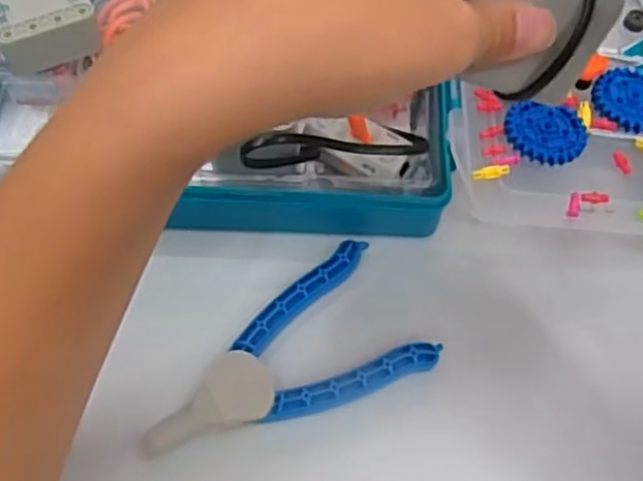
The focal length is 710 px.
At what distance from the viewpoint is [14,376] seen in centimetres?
19.8

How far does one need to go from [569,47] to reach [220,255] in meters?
0.186

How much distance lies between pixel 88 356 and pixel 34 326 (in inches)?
1.57

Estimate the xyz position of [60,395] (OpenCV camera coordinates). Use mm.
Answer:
(-85, 50, 227)

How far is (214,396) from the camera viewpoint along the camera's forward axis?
31.2 cm

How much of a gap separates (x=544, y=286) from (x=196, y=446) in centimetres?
18.2

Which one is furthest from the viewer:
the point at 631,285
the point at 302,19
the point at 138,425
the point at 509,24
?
the point at 631,285

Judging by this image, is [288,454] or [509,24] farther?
[288,454]

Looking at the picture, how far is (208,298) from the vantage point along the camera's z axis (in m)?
0.345

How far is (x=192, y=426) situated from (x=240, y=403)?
0.075 feet

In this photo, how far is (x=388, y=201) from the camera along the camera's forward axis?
338 millimetres

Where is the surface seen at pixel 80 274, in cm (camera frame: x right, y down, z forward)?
(-6.3, 0.9, 18.4)

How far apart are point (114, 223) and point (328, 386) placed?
16.1cm

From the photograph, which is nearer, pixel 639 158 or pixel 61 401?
pixel 61 401

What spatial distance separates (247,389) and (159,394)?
0.045 metres

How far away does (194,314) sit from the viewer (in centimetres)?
34.1

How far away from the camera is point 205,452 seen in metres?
0.317

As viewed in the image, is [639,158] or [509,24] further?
[639,158]

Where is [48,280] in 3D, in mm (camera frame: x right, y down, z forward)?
(-70, 10, 180)

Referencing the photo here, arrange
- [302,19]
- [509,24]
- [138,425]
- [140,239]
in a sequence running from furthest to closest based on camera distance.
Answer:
[138,425] > [509,24] > [140,239] > [302,19]

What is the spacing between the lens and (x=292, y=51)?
0.163 meters

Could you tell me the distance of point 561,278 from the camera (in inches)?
13.99

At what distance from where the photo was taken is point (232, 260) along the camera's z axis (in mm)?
351
